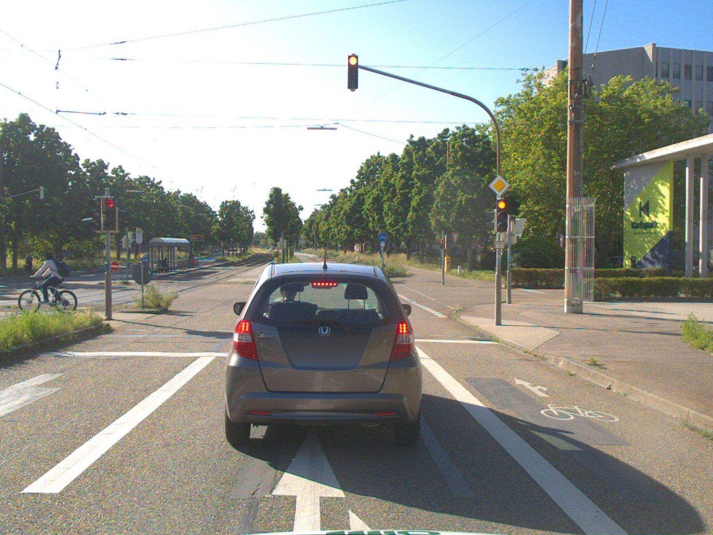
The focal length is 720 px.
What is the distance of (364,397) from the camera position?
5.68m

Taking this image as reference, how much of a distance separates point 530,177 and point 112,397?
49.6m

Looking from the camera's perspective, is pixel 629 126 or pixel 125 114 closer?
pixel 125 114

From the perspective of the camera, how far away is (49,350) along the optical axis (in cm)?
1249

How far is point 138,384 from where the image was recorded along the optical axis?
359 inches

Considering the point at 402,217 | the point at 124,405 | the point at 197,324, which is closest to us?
the point at 124,405

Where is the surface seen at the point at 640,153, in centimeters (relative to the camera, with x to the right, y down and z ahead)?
(1943, -744, 4946)

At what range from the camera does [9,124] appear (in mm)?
66936

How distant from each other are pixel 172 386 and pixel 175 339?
568 cm

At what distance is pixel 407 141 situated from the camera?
78.8m

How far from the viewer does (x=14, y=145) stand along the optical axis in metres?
67.1

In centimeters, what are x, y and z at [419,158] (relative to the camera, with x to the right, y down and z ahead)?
(583, -968, 6705)

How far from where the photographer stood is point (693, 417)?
7.40 metres

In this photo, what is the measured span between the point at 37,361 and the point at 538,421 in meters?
7.79

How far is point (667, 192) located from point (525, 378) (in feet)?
143

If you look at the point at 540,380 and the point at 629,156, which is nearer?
the point at 540,380

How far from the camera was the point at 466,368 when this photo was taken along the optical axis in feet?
36.2

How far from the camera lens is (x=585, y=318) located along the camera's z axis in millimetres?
19789

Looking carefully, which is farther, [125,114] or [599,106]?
[599,106]

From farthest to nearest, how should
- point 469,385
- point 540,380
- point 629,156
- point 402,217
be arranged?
point 402,217 > point 629,156 > point 540,380 > point 469,385

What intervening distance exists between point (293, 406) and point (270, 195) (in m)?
51.9

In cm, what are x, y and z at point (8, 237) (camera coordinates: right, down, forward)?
(-3601, -291, 7381)

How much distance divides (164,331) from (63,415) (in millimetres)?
8685
